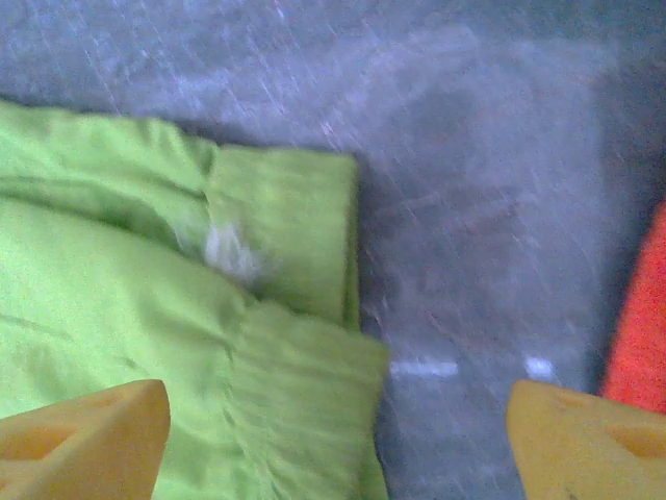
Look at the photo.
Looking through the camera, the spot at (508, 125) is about 13.7 centimetres away.
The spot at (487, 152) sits 14.0 centimetres from the camera.
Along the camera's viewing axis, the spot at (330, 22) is 13.9 centimetres out.
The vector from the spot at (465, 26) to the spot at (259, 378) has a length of 13.1 centimetres.
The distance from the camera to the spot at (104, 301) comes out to 14.7 centimetres.
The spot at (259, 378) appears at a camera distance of 12.8 centimetres.
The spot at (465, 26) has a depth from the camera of 13.1 centimetres.
